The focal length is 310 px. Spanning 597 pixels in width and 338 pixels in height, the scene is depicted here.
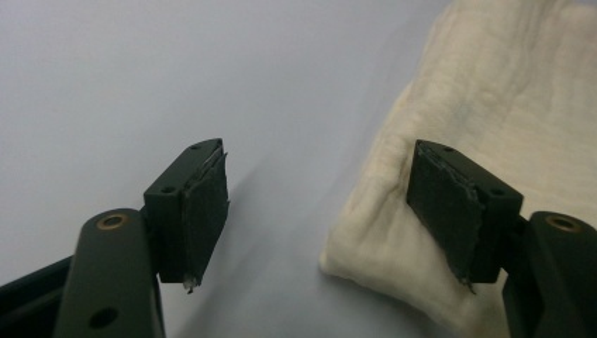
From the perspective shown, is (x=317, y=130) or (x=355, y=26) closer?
(x=317, y=130)

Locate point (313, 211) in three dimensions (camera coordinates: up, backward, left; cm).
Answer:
(-1.6, -11.4, -0.5)

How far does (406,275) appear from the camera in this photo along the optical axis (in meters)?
0.084

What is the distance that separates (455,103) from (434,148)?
0.029 meters

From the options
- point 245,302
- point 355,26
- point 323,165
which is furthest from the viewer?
point 355,26

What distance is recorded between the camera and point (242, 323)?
0.098m

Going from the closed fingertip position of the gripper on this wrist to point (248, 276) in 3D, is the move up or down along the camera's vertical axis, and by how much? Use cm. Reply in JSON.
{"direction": "down", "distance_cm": 3.5}

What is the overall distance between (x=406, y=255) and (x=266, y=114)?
0.269ft

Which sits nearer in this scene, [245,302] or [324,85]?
[245,302]

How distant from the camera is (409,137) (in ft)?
0.332

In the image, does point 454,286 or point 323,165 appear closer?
point 454,286

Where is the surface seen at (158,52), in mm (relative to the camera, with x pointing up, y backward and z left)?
(59, -154, 71)

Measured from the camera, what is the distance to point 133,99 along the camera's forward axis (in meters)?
0.141

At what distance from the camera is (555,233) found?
0.199 feet

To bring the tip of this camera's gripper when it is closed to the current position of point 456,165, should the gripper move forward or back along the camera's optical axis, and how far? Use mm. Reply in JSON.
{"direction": "back", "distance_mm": 34}

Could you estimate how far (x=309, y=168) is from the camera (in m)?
0.123

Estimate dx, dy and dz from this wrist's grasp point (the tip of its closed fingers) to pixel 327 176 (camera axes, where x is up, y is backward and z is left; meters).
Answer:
(-0.001, -0.010, -0.001)

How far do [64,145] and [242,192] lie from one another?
0.271 ft

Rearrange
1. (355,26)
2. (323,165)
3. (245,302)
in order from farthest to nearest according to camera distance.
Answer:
(355,26) > (323,165) > (245,302)

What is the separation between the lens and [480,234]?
66mm

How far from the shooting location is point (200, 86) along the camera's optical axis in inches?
5.65

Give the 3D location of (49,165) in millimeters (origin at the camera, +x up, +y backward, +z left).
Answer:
(2, -126, 104)

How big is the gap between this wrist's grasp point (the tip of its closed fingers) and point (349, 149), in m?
0.021

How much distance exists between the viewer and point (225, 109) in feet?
0.451

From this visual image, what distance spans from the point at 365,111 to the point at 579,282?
97 mm

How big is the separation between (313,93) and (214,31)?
6.6 centimetres

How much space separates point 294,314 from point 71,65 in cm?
15.9
